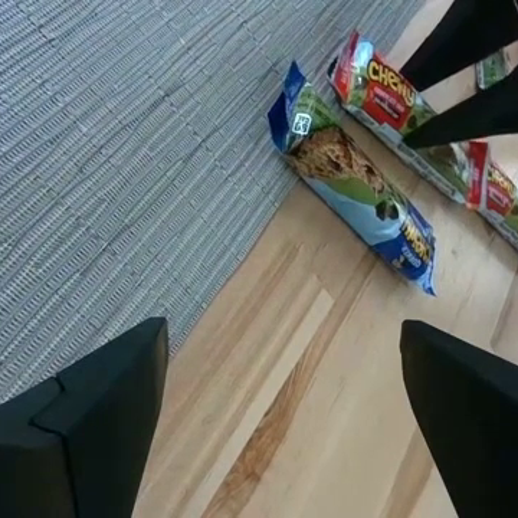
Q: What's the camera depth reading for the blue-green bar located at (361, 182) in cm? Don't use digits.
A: twenty centimetres
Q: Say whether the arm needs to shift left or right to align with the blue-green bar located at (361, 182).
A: right
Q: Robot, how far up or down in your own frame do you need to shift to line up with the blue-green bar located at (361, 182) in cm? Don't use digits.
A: up: two centimetres
